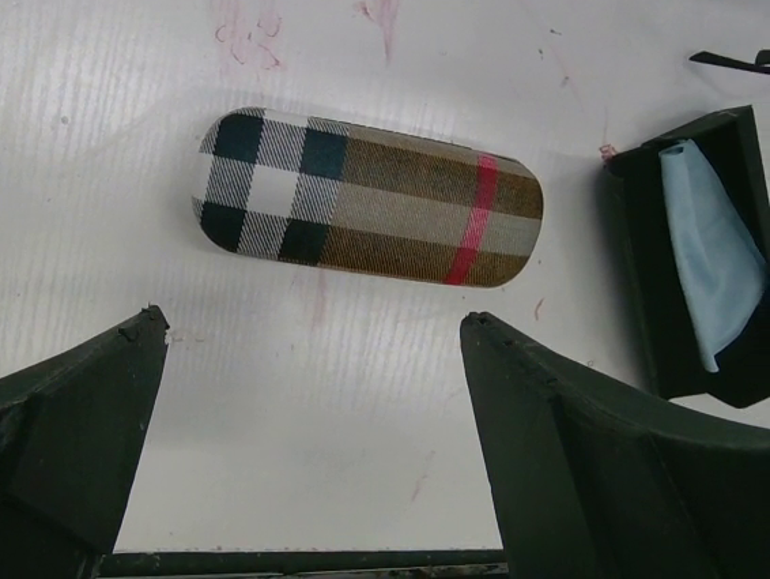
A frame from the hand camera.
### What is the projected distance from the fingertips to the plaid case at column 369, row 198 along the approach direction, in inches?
3.0 in.

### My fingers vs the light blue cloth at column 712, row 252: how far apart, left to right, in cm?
22.5 cm to the right.

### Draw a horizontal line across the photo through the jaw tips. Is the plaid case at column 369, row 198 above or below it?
Above.

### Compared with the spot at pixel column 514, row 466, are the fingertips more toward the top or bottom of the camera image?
Top.

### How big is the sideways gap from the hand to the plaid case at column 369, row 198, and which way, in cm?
1.9 cm to the right.

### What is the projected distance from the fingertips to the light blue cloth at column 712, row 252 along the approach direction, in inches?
4.7 in.

